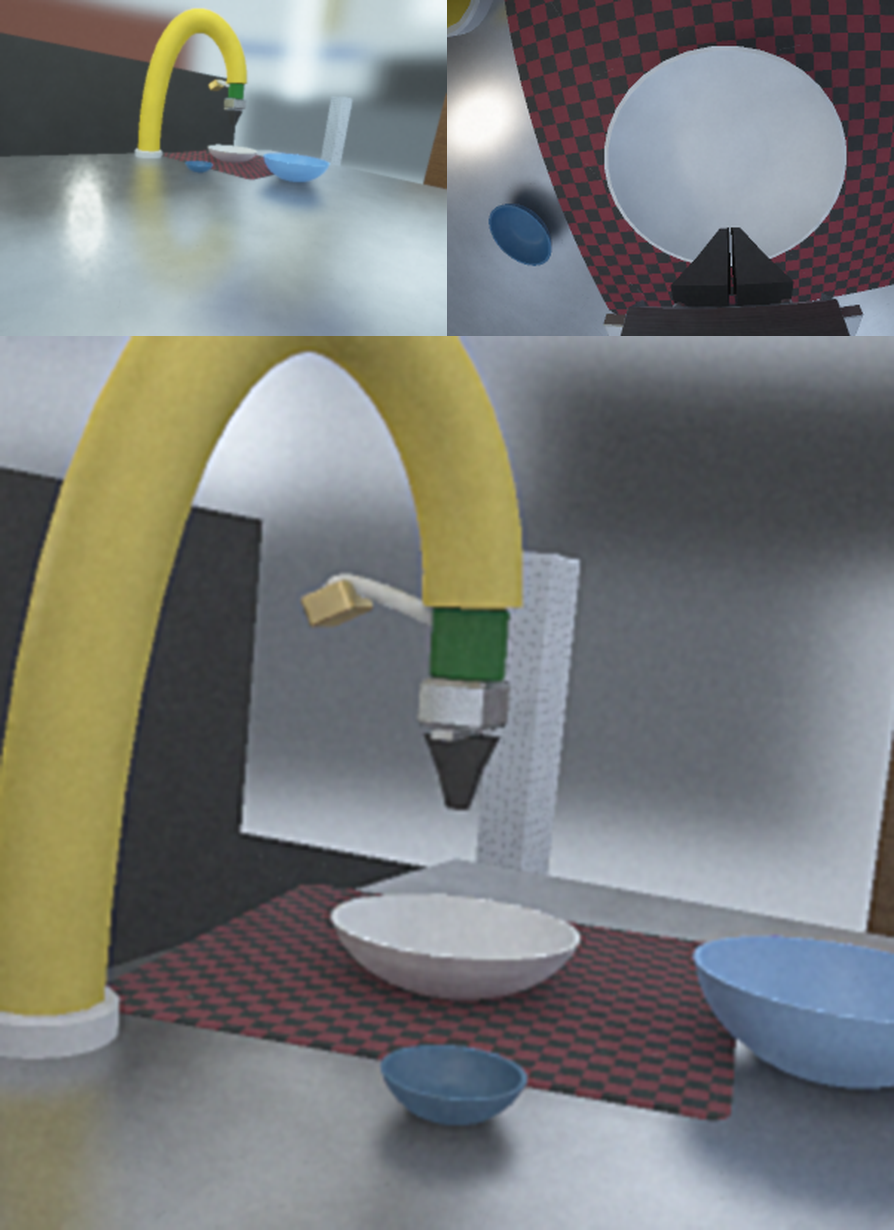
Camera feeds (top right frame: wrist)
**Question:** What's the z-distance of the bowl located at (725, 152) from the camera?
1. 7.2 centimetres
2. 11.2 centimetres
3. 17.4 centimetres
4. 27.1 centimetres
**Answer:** 4.

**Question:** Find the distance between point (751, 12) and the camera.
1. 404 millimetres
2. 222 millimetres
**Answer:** 2.

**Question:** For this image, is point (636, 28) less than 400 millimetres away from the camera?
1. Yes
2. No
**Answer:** 1.

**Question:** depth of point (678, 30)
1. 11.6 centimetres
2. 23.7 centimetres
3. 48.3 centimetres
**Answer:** 2.

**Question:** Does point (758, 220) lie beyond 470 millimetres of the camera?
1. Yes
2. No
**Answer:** 2.

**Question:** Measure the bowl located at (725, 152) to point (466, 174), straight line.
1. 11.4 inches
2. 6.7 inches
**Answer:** 1.

